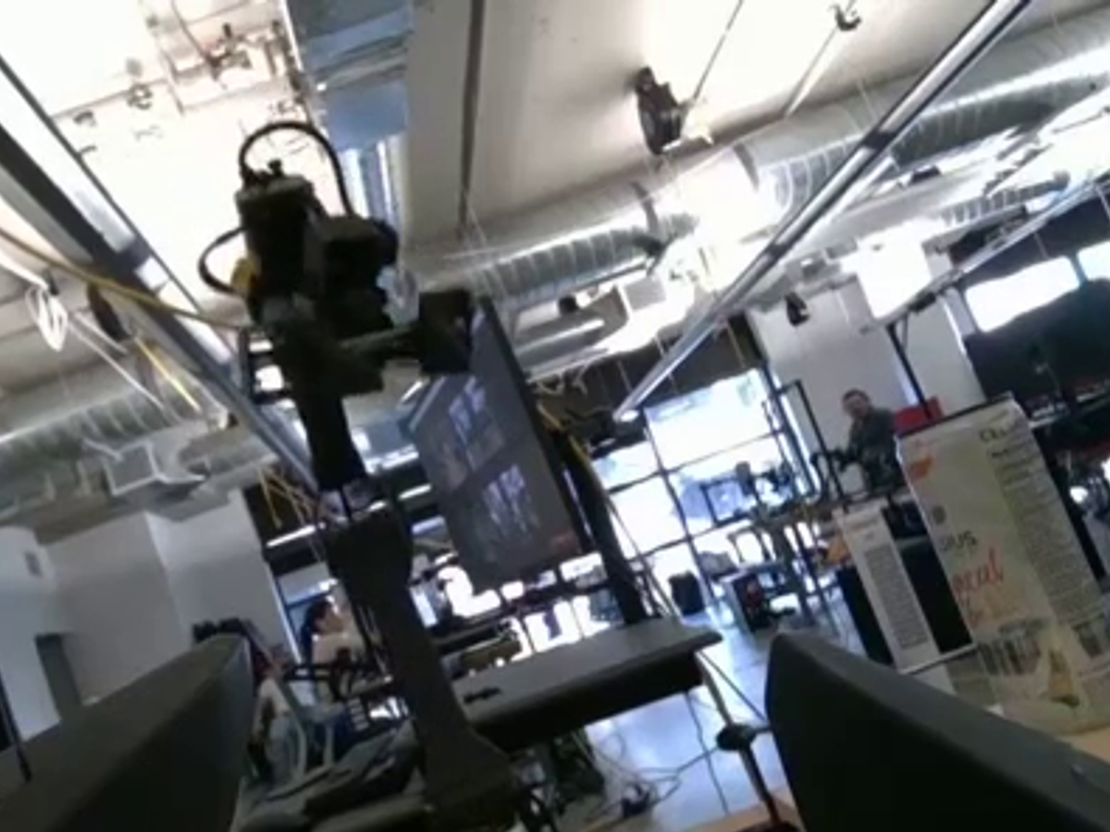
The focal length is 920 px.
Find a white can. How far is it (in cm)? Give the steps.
Pixel: (976, 465)
Edge pixels: (955, 414), (1083, 730)
Size in the image = √((1083 − 955)² + (730 − 414)²) = 341 px
Physical size ≈ 15.6 cm
Distance = focal length × physical size / size in the image = 920 × 15.6 / 341 = 42.1 cm
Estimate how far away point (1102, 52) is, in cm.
419.5
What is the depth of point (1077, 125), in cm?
454.1
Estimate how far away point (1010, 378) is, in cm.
400.4
